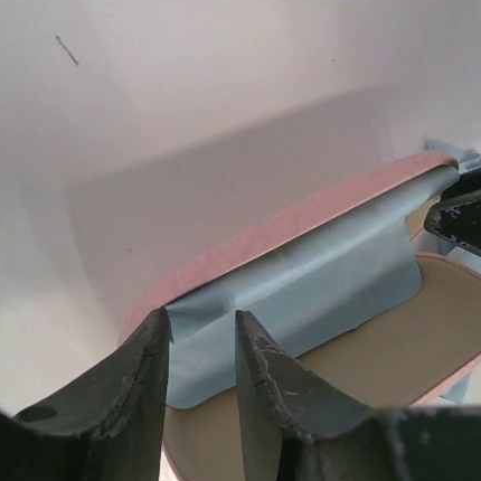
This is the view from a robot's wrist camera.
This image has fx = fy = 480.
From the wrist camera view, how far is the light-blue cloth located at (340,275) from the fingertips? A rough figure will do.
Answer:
0.08 meters
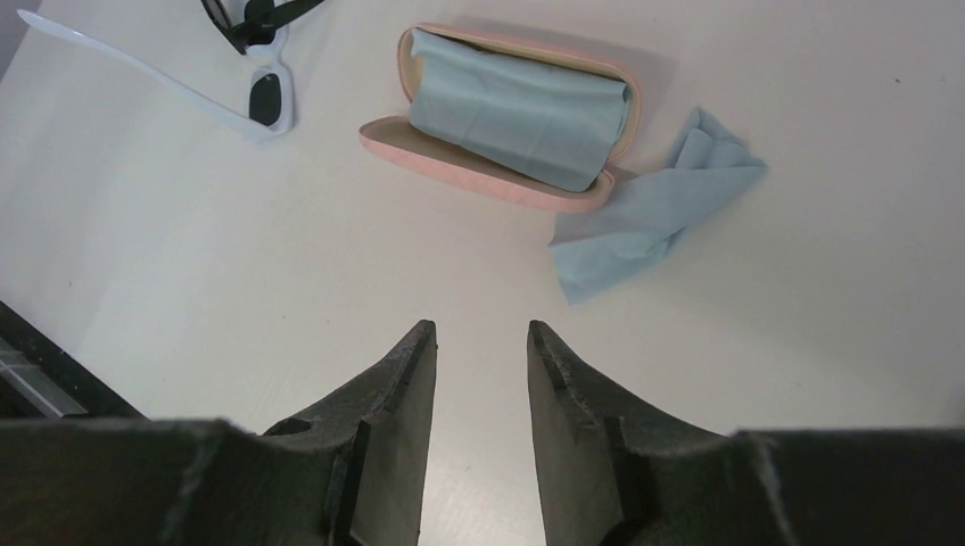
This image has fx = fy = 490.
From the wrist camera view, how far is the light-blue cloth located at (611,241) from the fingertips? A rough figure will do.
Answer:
0.14 meters
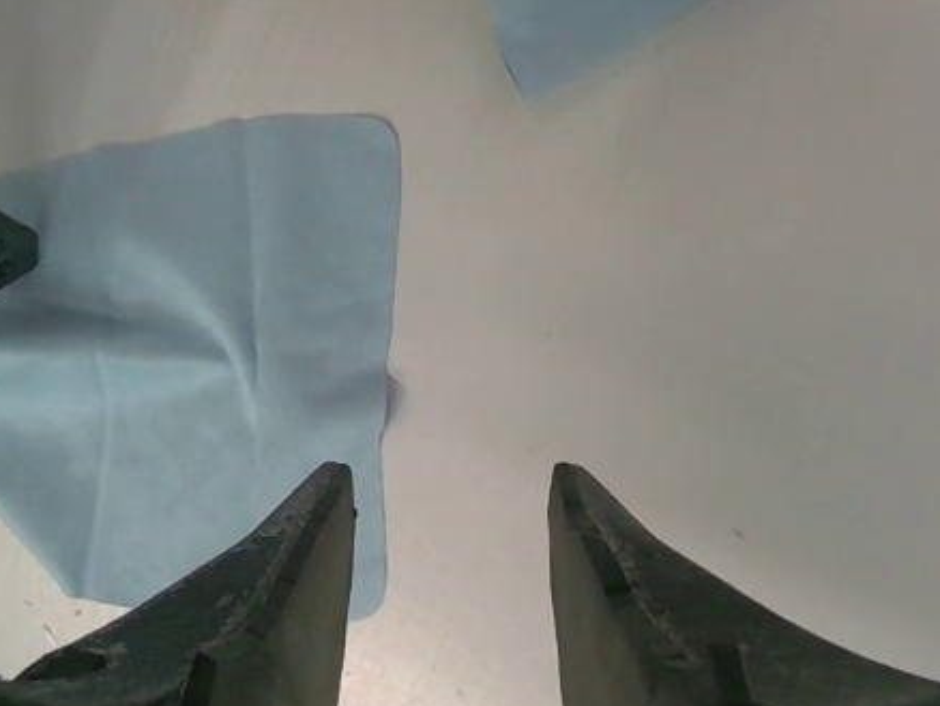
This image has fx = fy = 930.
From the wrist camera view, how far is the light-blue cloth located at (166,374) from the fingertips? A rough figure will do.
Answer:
0.13 meters
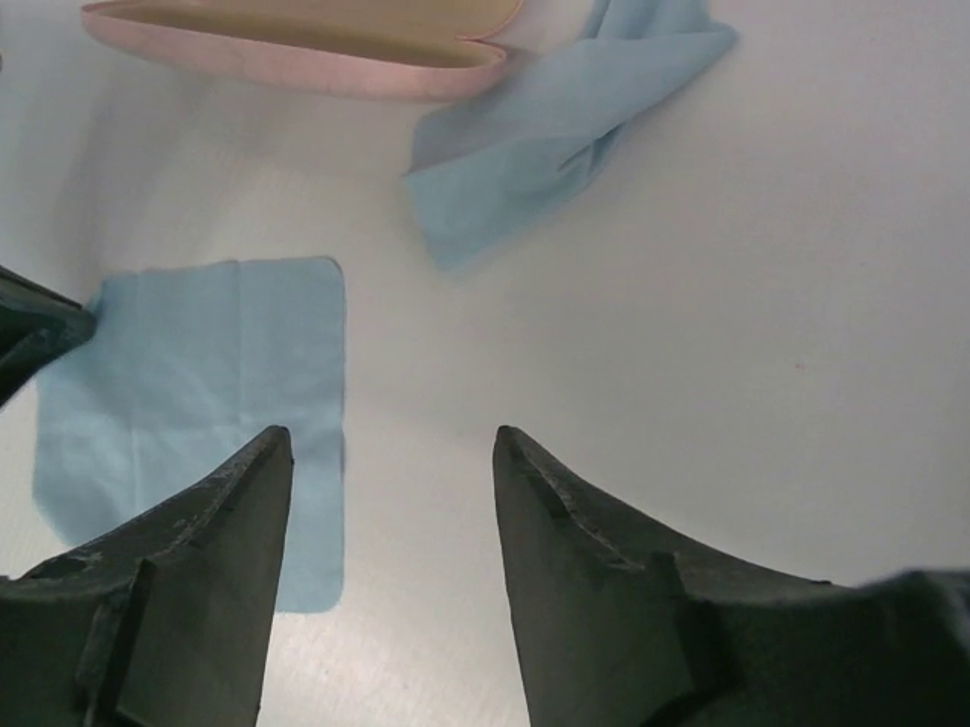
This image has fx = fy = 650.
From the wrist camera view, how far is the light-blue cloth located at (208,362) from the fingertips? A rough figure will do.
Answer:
0.14 meters
